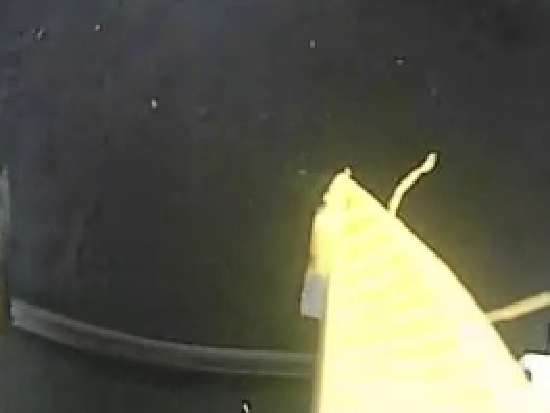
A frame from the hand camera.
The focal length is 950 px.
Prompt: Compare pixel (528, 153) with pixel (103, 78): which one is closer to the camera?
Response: pixel (103, 78)

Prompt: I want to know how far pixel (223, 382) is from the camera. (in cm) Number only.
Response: 17.1

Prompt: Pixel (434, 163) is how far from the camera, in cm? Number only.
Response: 18.8

